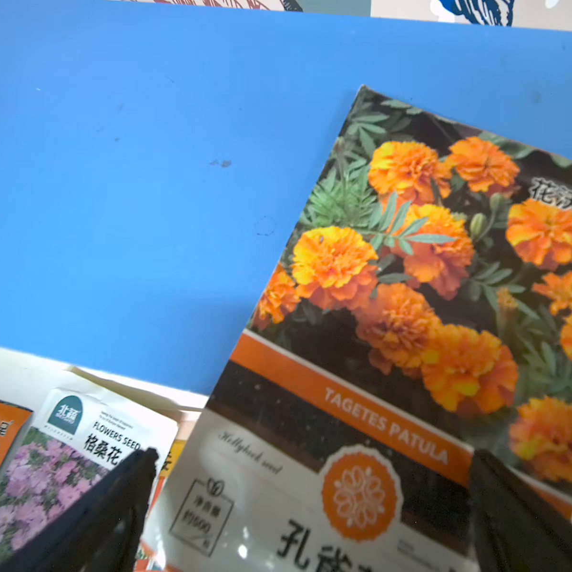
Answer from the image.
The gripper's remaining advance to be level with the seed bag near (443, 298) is 0.037 m.
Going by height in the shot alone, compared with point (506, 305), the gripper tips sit lower.
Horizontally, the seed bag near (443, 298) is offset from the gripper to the right.
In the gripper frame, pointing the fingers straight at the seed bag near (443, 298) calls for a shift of 0.047 m to the right and 0.032 m up.
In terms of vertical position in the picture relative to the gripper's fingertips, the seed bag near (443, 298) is further up.
